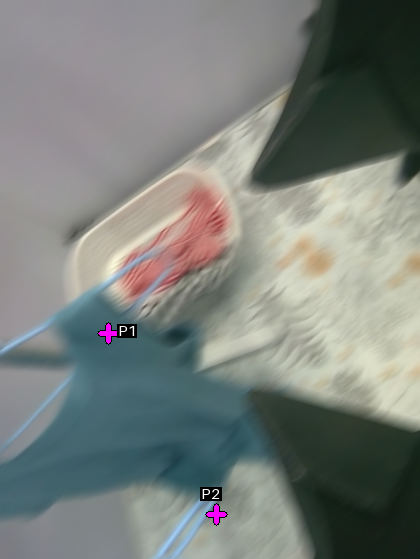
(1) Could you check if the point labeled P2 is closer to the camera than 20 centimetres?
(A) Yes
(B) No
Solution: (B) No
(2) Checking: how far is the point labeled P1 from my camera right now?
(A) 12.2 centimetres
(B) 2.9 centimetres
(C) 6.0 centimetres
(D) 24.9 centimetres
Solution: (D) 24.9 centimetres
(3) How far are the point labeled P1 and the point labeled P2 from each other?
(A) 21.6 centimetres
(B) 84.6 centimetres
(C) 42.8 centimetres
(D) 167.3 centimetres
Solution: (C) 42.8 centimetres
